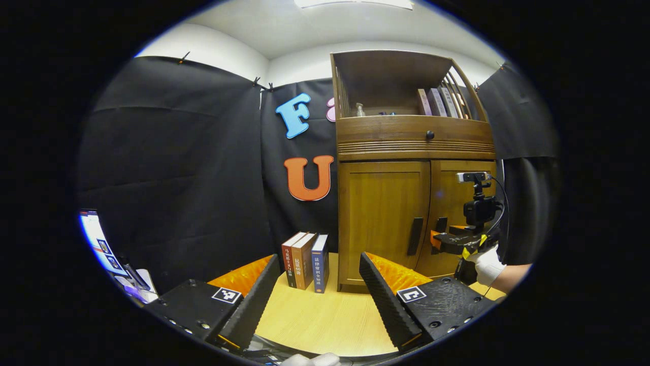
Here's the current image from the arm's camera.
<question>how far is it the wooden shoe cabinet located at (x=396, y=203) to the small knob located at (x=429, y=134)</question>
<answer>25 cm.</answer>
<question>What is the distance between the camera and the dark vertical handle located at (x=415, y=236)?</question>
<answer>41 cm.</answer>
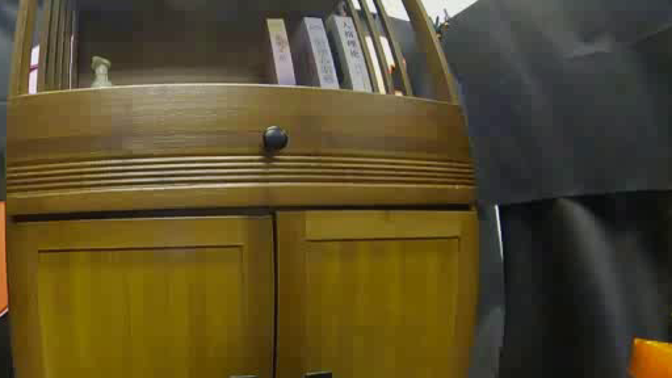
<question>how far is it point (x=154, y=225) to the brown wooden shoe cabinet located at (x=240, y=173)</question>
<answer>11 cm.</answer>
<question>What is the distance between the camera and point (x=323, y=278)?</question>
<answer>44 cm.</answer>
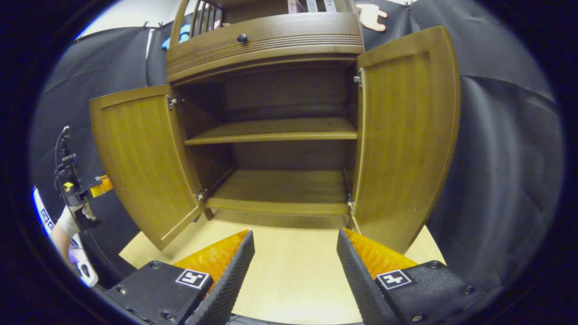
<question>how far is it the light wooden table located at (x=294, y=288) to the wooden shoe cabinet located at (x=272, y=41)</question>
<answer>74 cm.</answer>
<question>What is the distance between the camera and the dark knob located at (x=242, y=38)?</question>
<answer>33 cm.</answer>
